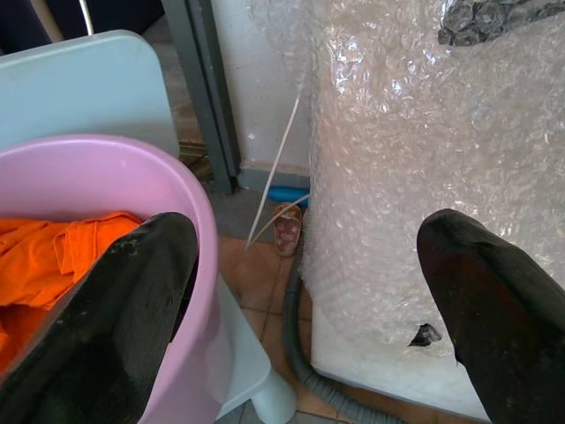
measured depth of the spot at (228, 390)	0.48 meters.
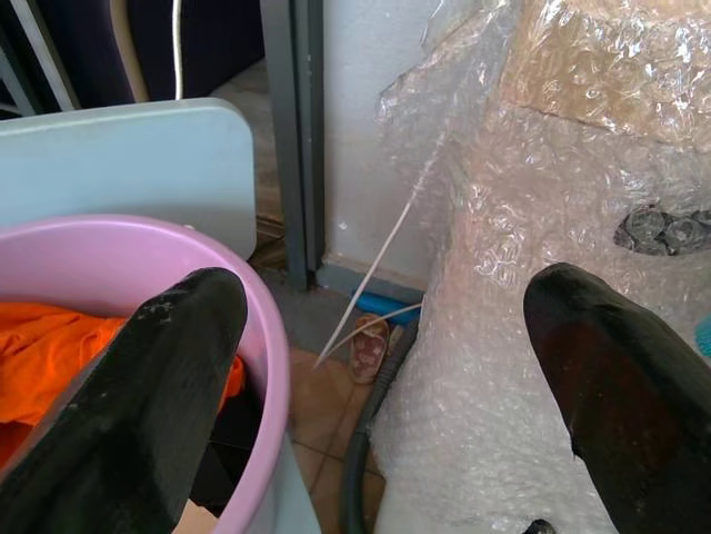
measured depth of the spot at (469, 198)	0.18 meters.
